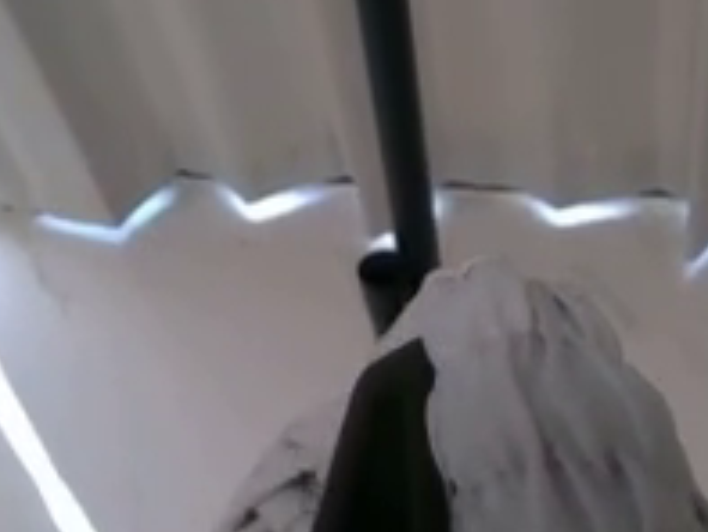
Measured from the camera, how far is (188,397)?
1.50 m

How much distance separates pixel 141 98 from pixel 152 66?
0.217ft

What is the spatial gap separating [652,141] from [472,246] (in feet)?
0.88

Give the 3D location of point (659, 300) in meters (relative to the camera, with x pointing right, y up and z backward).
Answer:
(0.389, -0.047, -1.483)

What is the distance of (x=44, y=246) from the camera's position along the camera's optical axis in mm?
1713

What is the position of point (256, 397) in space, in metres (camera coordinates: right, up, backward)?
(-0.121, -0.171, -1.487)

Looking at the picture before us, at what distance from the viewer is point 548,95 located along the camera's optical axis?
1427 millimetres

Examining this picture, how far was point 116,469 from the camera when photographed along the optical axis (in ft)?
4.76

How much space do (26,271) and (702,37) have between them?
965 mm

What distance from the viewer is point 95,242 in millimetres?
1700

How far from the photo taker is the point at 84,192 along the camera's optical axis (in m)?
1.67

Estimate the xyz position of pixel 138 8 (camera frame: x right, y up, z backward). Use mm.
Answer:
(-260, 308, -1472)

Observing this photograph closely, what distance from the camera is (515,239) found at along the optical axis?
5.111ft

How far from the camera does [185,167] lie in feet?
5.53

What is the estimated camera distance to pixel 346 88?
4.706 feet
